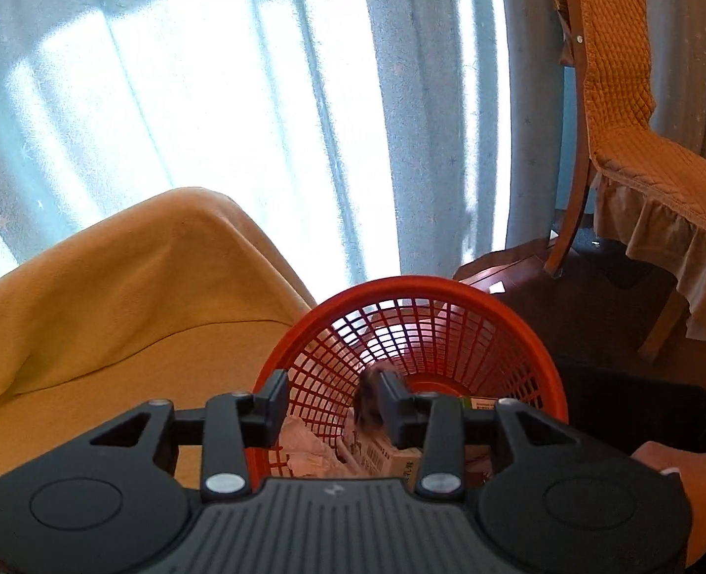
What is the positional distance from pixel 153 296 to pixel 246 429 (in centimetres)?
37.2

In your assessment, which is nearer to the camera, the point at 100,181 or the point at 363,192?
the point at 100,181

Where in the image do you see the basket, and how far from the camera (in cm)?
(408,290), 23.5 cm

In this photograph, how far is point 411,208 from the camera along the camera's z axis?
68.1cm

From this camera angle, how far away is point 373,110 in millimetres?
543

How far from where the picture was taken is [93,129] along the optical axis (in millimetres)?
419

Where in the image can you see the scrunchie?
[369, 399]

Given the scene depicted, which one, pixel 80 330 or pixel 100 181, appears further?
pixel 100 181

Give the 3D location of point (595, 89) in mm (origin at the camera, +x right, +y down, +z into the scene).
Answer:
(516, -417, 561)

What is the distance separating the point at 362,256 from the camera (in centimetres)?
70.1

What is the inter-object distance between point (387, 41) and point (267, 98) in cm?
20.9

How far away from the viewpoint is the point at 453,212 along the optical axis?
0.744m

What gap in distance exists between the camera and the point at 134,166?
0.483 metres

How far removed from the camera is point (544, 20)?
54.1 centimetres

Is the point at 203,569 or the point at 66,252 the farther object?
the point at 66,252

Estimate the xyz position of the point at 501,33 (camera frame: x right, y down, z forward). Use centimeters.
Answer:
(29.9, -49.9, 55.1)

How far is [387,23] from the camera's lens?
461 mm

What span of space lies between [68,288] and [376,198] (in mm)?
512

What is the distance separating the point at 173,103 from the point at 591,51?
773mm

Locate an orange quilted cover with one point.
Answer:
(640, 171)
